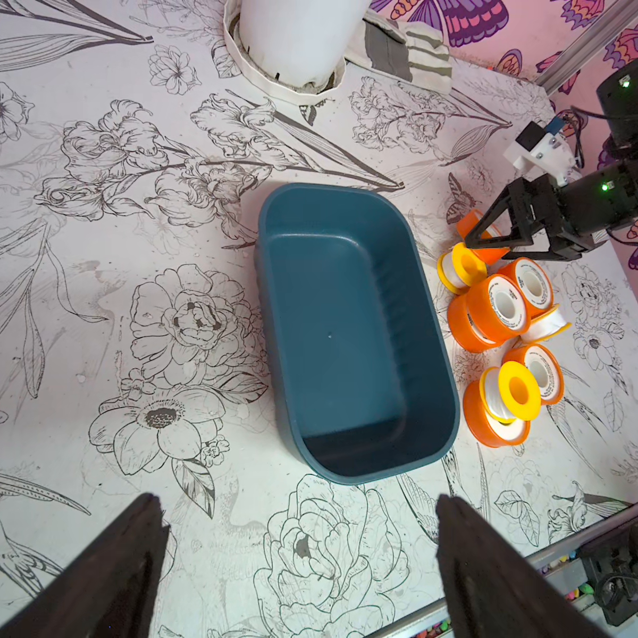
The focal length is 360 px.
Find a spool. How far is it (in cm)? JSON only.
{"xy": [534, 355], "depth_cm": 44.3}
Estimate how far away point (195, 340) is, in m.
0.317
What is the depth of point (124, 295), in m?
0.307
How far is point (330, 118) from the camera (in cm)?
47.0
